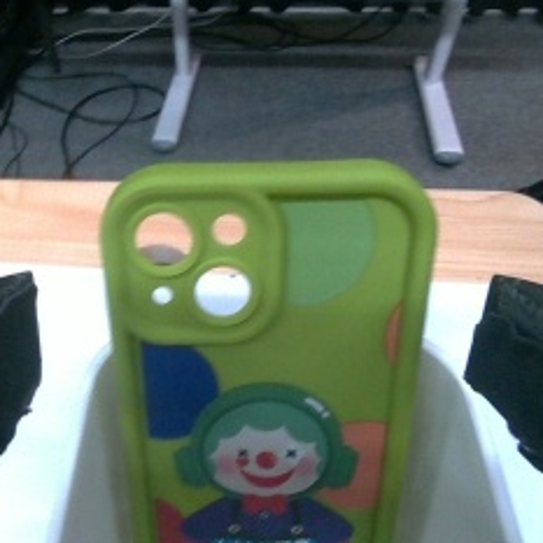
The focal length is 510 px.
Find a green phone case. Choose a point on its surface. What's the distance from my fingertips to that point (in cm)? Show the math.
Where the fingertips would meet: pixel (244, 301), depth ≈ 11.2 cm
Green phone case: pixel (271, 367), depth ≈ 12.7 cm
Ahead = object depth - fingertip depth = 12.7 - 11.2 = 1.5 cm
Right of the fingertips ≈ 0.8 cm
Down from the fingertips ≈ 1.7 cm
Straight-line distance = sqrt(ahead^2 + right^2 + down^2) = sqrt(1.5^2 + 0.8^2 + 1.7^2) = 2.4 cm
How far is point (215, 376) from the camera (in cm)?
12.8
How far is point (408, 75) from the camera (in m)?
1.600
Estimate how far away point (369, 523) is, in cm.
14.4
